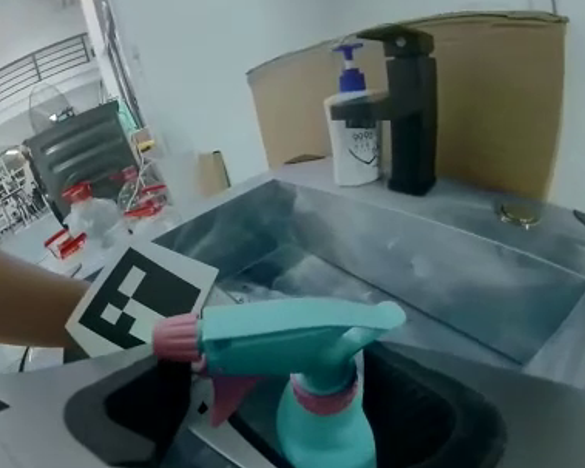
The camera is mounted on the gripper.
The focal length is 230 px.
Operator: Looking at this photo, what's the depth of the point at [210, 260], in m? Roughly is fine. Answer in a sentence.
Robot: The z-distance from the camera to the point at [210, 260] is 0.35m.
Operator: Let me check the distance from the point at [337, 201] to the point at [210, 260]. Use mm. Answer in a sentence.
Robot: The distance from the point at [337, 201] to the point at [210, 260] is 210mm.
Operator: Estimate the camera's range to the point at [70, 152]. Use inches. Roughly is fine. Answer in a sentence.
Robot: The range from the camera to the point at [70, 152] is 32in.
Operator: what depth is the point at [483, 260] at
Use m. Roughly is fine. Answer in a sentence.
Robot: The distance between the lens and the point at [483, 260] is 0.19m.
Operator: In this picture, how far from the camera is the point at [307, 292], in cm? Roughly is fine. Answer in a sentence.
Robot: The point at [307, 292] has a depth from the camera of 34cm.
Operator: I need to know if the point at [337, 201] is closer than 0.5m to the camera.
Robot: Yes
